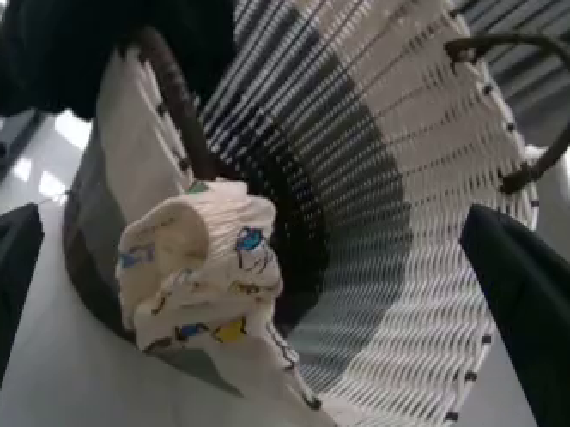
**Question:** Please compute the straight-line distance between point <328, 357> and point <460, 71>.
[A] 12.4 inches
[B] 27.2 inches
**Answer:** [A] 12.4 inches

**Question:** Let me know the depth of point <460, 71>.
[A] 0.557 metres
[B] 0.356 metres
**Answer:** [A] 0.557 metres

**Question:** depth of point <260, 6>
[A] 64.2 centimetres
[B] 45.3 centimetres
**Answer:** [A] 64.2 centimetres

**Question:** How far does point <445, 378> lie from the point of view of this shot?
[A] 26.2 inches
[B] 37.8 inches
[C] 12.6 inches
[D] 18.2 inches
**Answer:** [D] 18.2 inches

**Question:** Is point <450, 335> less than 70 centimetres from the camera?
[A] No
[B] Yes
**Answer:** [B] Yes

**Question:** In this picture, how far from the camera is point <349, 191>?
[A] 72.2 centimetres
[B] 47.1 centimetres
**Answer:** [A] 72.2 centimetres

